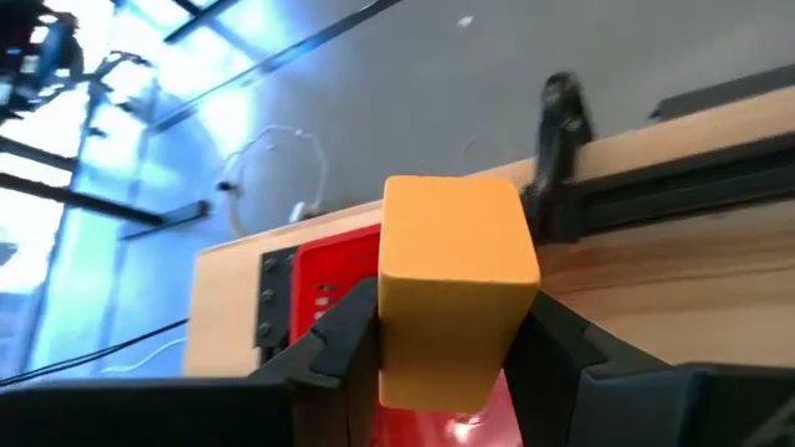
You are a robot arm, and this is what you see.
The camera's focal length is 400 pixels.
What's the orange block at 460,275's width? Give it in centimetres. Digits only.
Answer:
2.9
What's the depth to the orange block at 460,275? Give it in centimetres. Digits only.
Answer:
7.4
